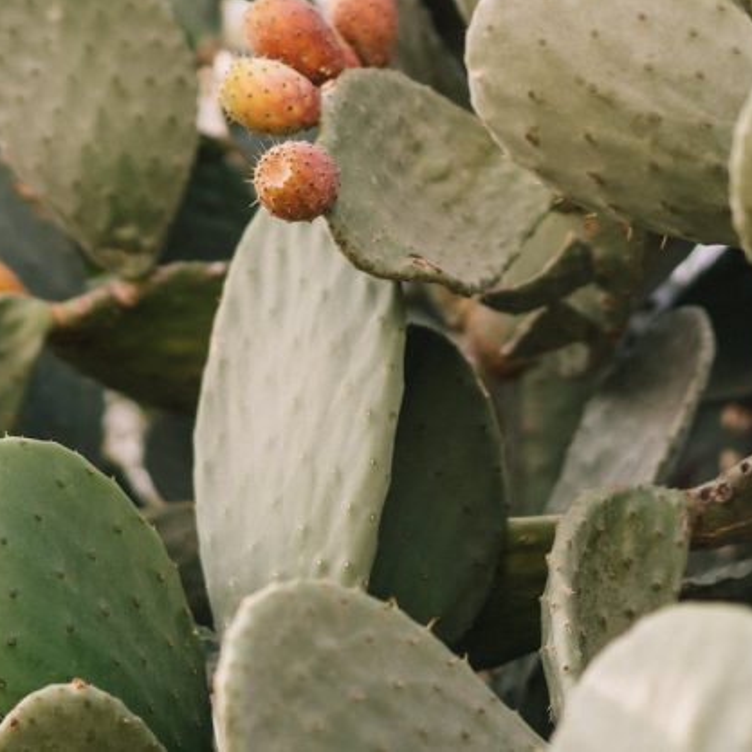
Query: check: width of the ripe red prickly pear fruit at pixel (x=294, y=35) < 0.08 ft? (yes/no)
Result: No.
Query: What's the z-distance of the ripe red prickly pear fruit at pixel (x=294, y=35) from the camera? Roughly is fine.
Result: 6 ft.
Query: Give the depth of the green cactus pad at pixel (x=294, y=417) relative to the camera. Roughly is fine.
Result: 5 ft.
